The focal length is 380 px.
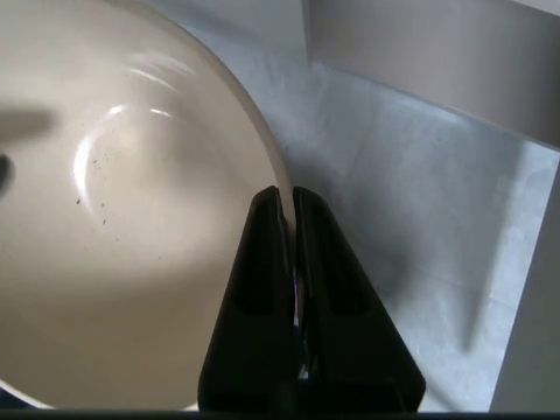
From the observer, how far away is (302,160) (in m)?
0.697

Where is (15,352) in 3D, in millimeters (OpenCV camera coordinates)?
(-117, 63, 163)

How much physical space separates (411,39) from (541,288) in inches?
14.85

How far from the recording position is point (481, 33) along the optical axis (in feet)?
1.695

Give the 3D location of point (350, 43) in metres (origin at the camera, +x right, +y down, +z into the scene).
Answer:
(0.100, -0.237, 0.549)

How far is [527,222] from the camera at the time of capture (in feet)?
2.070

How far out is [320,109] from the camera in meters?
0.679

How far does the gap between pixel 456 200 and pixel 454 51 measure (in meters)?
0.240

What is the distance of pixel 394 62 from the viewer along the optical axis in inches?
21.23

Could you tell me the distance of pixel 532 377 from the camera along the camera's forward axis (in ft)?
1.611

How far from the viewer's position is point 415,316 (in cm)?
68.8

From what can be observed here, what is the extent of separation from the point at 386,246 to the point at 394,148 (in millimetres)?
171

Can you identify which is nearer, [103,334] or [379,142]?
[103,334]

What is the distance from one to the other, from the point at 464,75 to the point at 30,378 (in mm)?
572

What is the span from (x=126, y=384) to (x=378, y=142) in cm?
58.6

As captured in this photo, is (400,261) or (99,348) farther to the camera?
(400,261)

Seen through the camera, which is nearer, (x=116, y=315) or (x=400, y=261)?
(x=116, y=315)

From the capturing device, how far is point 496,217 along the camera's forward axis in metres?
0.640

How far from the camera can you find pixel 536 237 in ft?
2.070

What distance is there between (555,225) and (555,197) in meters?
0.044

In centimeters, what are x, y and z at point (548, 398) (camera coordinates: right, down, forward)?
(30.7, 21.6, 45.3)
